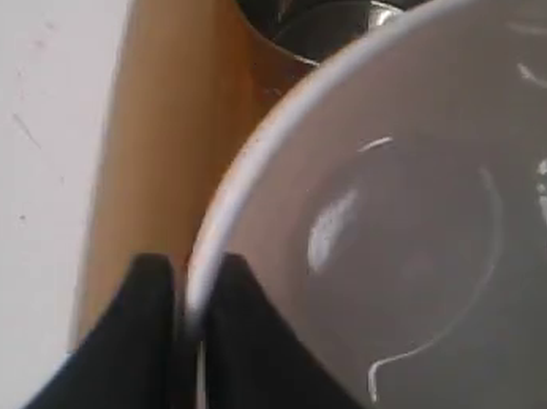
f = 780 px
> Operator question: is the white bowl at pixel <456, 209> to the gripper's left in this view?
No.
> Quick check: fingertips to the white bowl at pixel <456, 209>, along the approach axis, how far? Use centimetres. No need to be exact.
3 centimetres.
